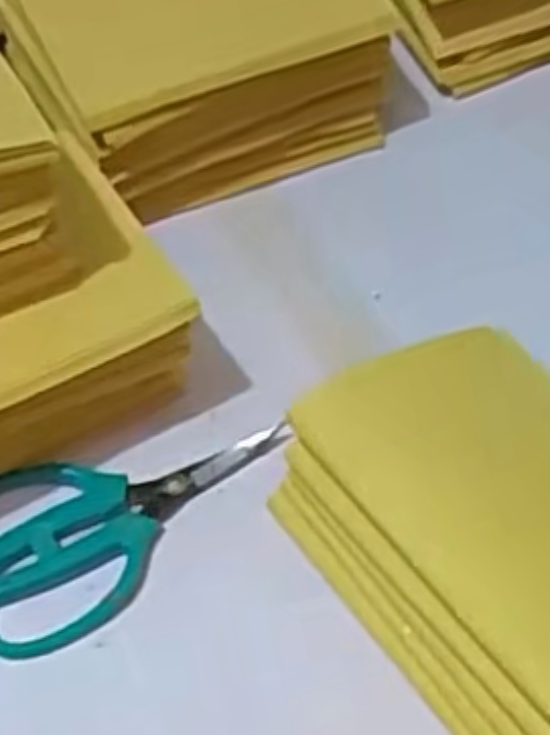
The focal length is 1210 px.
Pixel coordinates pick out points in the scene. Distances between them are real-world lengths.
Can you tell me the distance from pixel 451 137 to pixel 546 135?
5.1 centimetres

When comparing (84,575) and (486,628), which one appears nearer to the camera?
(486,628)

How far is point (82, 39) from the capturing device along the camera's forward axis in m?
0.711

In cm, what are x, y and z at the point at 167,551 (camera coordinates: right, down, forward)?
(-4.5, 7.8, 50.5)

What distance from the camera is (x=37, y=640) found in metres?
0.477

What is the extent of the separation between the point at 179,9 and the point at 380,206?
0.576ft

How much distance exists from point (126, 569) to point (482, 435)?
0.512 ft

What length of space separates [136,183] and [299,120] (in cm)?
8.8

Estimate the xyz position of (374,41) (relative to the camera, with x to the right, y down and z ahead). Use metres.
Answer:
(0.049, -0.157, 0.622)

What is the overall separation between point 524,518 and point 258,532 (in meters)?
0.115

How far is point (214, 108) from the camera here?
59.6 cm

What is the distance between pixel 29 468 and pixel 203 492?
7.6 centimetres

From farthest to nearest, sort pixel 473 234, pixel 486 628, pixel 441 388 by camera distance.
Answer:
pixel 473 234 → pixel 441 388 → pixel 486 628

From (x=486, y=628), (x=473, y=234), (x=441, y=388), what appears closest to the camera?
(x=486, y=628)

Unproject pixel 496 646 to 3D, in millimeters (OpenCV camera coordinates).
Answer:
(78, 99, 417)

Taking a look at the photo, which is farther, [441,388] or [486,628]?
[441,388]

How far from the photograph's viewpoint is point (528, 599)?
0.431 m

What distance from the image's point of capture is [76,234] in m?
0.499

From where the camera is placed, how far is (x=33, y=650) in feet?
1.565

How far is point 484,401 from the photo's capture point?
0.498 metres

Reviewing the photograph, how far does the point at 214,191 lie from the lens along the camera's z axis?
635 millimetres

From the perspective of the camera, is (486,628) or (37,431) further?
(37,431)

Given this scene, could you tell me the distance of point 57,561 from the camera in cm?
49.9
